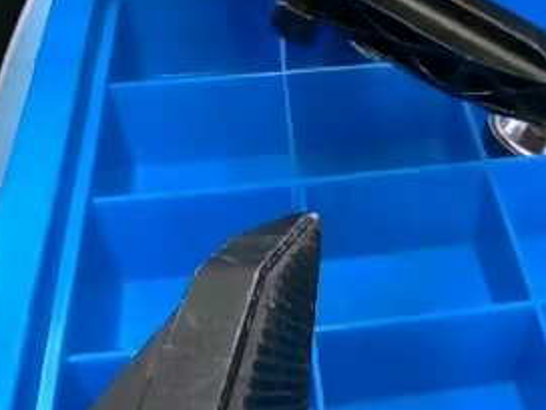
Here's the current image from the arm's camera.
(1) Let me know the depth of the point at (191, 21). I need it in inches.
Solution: Looks like 11.2 in.
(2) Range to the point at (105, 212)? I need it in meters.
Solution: Roughly 0.218 m.
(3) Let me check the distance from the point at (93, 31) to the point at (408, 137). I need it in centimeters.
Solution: That's roughly 10.7 cm.
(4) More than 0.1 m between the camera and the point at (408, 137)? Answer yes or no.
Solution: Yes
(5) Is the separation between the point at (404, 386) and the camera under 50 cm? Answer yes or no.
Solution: Yes
